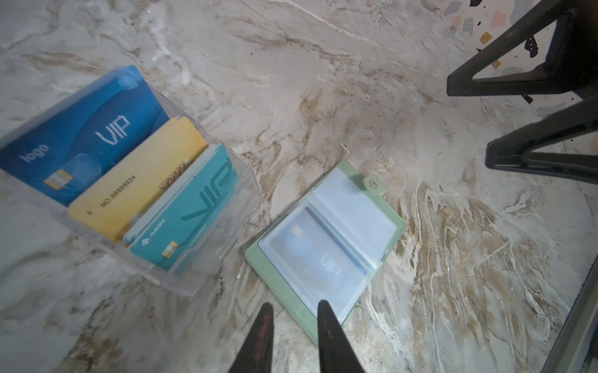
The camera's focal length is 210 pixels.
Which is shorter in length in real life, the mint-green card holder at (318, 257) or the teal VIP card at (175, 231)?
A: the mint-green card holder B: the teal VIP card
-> B
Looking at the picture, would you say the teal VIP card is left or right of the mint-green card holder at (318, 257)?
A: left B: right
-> A
